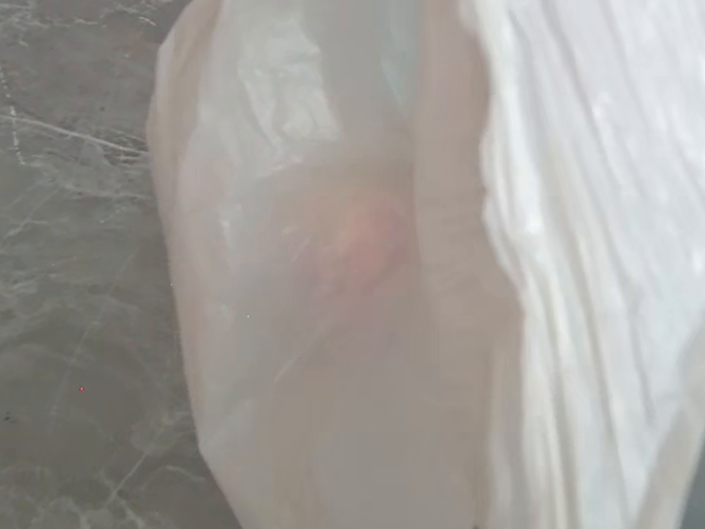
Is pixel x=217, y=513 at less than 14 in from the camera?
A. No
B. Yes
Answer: B.
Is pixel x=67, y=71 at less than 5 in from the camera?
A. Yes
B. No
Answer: B.
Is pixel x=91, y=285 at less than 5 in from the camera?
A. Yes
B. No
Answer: B.
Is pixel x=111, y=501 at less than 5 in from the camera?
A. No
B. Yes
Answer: A.
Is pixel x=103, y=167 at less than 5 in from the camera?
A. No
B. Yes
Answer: A.
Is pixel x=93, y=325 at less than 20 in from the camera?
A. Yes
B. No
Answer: A.
